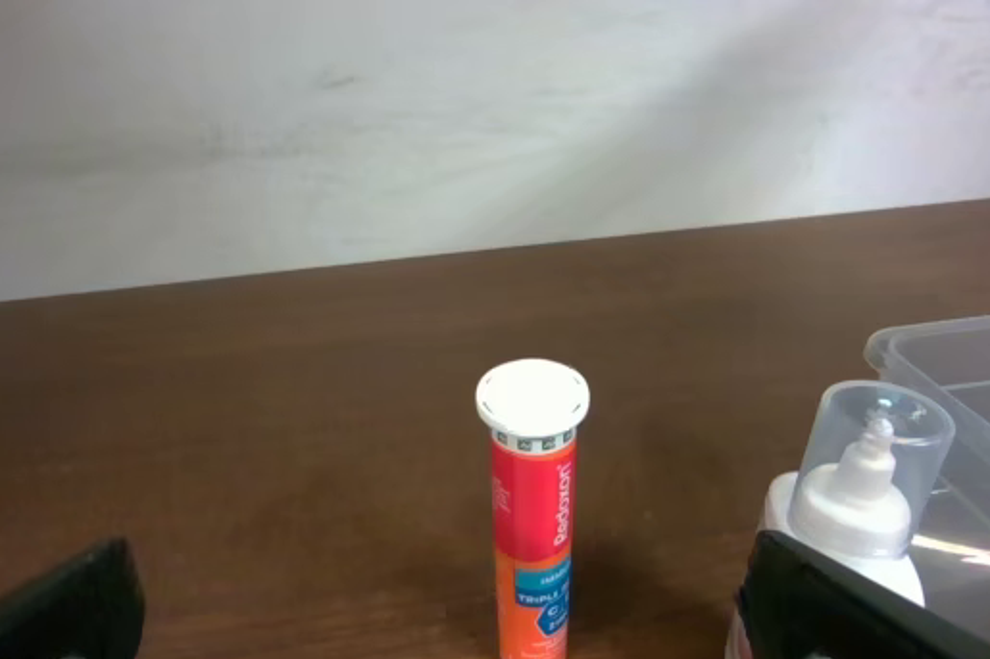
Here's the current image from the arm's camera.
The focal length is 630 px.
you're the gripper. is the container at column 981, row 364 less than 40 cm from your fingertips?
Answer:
Yes.
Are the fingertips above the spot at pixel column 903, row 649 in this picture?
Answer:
Yes.
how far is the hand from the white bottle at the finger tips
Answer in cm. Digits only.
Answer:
15.2
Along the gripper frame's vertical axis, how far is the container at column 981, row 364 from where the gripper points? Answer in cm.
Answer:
5.2 down
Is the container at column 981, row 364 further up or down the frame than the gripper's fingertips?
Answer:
Up.
